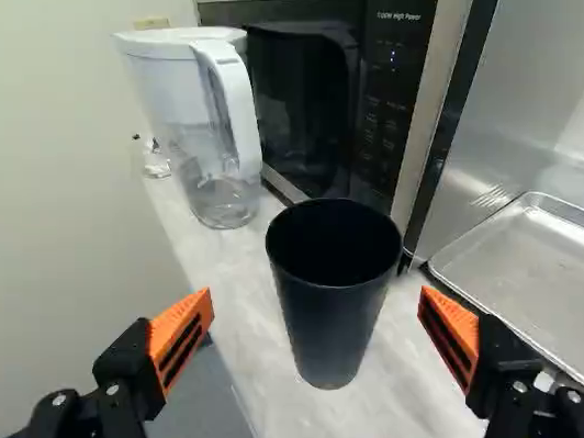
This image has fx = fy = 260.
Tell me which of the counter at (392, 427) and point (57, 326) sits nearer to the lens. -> The counter at (392, 427) is in front.
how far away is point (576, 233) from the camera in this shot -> It's roughly 14.6 in from the lens.
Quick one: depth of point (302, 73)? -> Around 11.8 in.
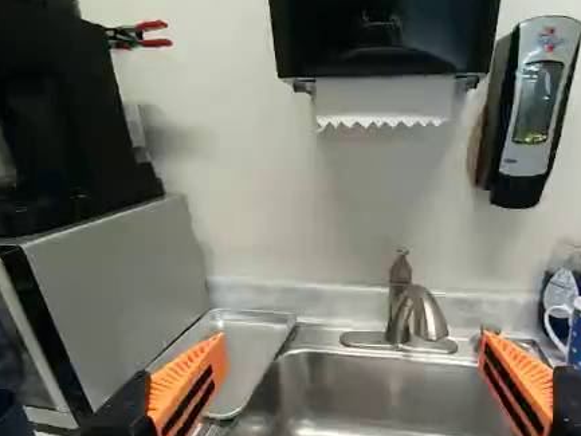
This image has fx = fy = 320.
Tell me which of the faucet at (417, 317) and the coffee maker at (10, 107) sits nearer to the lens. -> The faucet is in front.
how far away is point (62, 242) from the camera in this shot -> It's roughly 20.2 in from the lens.
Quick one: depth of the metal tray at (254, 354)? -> Around 26.6 in.
